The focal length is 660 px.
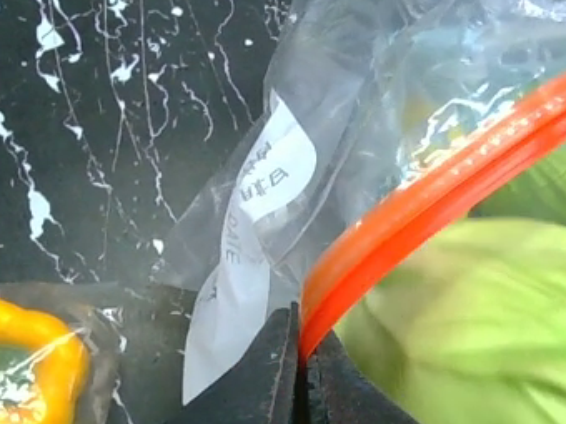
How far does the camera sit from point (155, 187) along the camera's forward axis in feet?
1.279

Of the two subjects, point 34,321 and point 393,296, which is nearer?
point 393,296

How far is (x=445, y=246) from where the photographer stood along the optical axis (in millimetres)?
136

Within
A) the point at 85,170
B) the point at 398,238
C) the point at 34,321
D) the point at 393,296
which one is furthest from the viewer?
the point at 85,170

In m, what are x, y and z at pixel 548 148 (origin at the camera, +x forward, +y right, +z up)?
(0.111, 0.046, 0.011)

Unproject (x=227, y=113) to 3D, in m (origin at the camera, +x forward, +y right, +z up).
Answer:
(0.412, -0.034, 0.061)

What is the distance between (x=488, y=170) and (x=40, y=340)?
0.762 feet

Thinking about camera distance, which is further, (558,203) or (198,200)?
(198,200)

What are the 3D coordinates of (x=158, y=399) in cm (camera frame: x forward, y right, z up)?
(35.7, -6.8, -10.4)

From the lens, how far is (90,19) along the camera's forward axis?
410 mm

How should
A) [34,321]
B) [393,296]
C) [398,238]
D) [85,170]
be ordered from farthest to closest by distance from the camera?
[85,170]
[34,321]
[393,296]
[398,238]

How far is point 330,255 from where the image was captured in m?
0.113

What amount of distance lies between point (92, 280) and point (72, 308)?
19 mm

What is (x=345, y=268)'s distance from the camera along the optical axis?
0.358 ft

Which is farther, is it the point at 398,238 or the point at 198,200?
the point at 198,200

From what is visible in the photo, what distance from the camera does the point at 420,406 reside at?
0.118 m

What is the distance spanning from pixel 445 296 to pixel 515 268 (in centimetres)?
1.5

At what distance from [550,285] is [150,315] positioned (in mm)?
280

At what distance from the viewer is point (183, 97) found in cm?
40.9

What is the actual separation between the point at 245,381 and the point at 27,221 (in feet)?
0.992

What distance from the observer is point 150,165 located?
0.392 m

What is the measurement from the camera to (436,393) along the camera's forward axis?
11.7 cm

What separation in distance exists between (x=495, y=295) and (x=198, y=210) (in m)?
0.279
